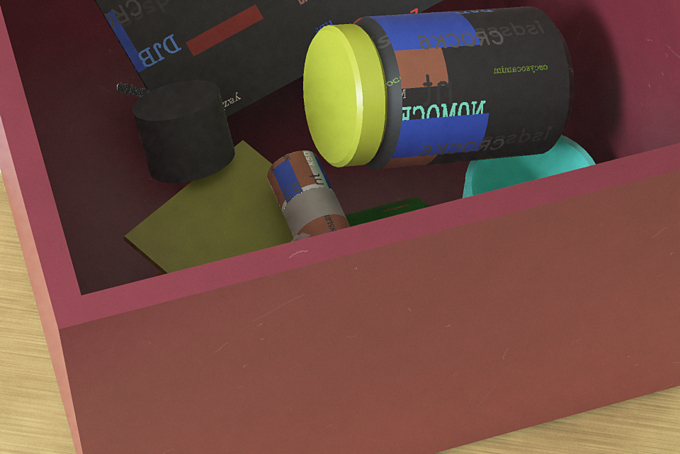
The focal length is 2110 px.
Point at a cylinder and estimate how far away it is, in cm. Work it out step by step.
Pixel: (183, 131)
Edges: (142, 143), (226, 119)
Apparent size = √((226 − 142)² + (143 − 119)²) = 87 px
Physical size ≈ 4.1 cm
Depth = focal length × physical size ÷ apparent size = 2110 × 4.1 ÷ 87 = 99.4 cm
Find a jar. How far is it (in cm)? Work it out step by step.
Pixel: (438, 87)
Edges: (303, 99), (573, 74)
Apparent size = √((573 − 303)² + (99 − 74)²) = 271 px
Physical size ≈ 12.5 cm
Depth = focal length × physical size ÷ apparent size = 2110 × 12.5 ÷ 271 = 97.3 cm
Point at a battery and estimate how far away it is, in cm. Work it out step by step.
Pixel: (306, 194)
Edges: (281, 207), (330, 185)
Apparent size = √((330 − 281)² + (207 − 185)²) = 54 px
Physical size ≈ 2.5 cm
Depth = focal length × physical size ÷ apparent size = 2110 × 2.5 ÷ 54 = 97.7 cm
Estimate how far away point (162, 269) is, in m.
0.972
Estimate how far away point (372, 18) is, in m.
0.959
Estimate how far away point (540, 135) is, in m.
0.977
